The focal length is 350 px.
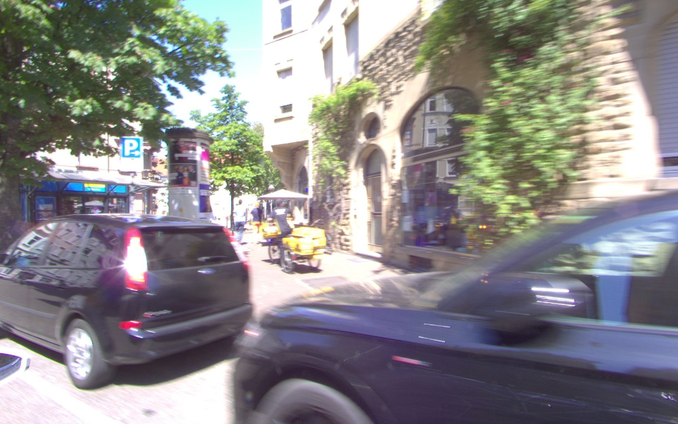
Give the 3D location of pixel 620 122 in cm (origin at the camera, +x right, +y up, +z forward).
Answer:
(360, 110, 448)

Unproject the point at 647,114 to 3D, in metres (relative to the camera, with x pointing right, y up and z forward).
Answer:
(3.83, 1.17, 4.36)

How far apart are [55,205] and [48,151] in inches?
202

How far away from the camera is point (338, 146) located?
12248 mm

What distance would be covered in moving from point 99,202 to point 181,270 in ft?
51.8

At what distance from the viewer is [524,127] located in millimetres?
4838

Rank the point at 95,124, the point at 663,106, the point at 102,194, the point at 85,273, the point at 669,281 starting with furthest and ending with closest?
the point at 102,194
the point at 95,124
the point at 663,106
the point at 85,273
the point at 669,281

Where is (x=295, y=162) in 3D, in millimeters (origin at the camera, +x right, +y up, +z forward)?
(-2122, 2285, 17019)

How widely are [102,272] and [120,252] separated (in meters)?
0.22

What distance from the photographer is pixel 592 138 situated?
4.66 meters

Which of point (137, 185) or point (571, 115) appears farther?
point (137, 185)

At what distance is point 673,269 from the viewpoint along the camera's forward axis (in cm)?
220

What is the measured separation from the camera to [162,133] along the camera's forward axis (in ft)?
27.9

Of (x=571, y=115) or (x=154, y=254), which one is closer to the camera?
(x=154, y=254)

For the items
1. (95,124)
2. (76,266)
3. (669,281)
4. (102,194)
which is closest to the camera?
(669,281)

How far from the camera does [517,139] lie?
527 cm

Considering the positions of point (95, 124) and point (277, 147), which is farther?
point (277, 147)

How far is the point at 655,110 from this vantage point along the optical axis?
4.38m

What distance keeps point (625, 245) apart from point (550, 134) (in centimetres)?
403

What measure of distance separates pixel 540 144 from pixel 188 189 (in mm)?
10309

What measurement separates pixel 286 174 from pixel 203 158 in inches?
217

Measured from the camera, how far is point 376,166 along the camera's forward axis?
10478 mm

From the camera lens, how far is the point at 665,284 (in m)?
2.22
